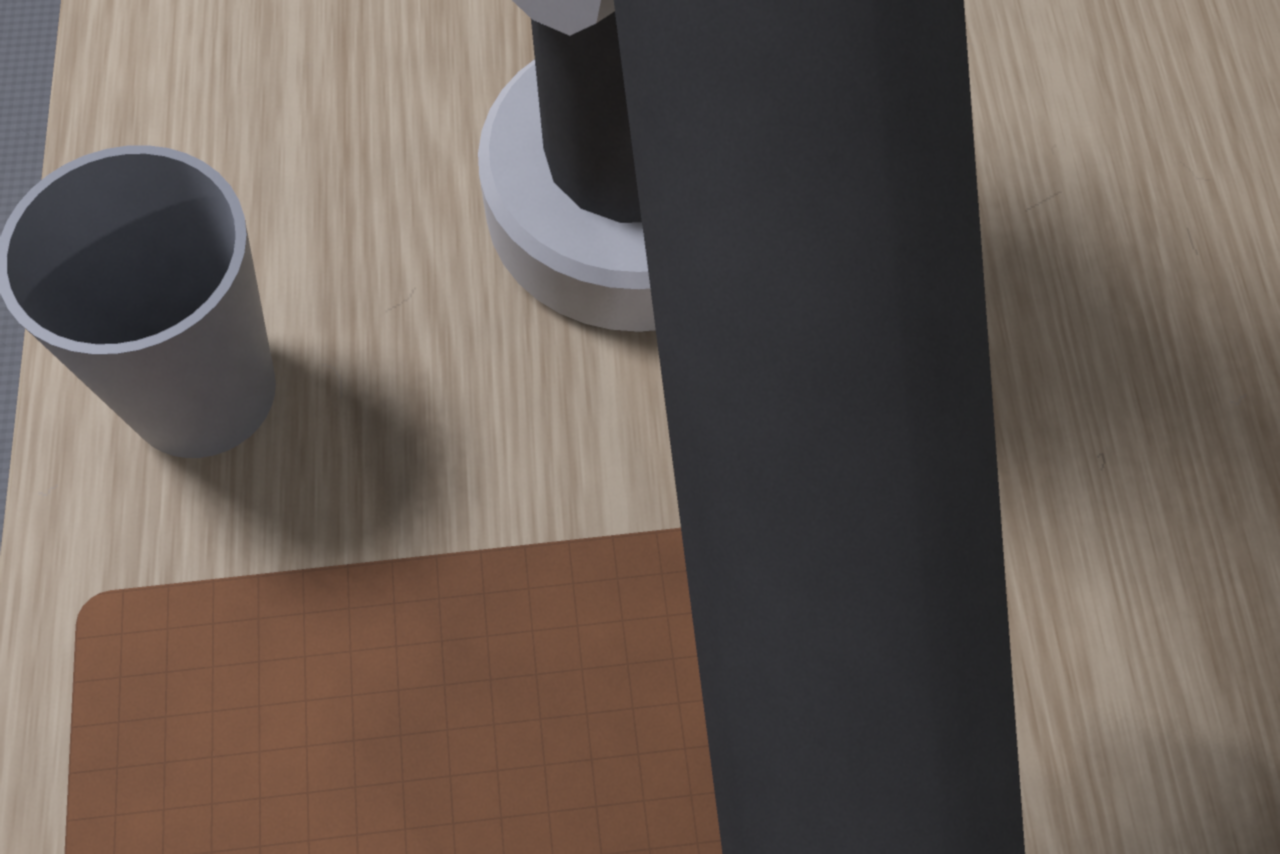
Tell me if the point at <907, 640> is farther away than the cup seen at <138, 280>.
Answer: no
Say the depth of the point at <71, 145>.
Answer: Approximately 557 millimeters.
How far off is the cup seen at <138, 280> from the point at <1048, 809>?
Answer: Best guess: 324 millimeters.
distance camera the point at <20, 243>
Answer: I'd estimate 440 millimeters.
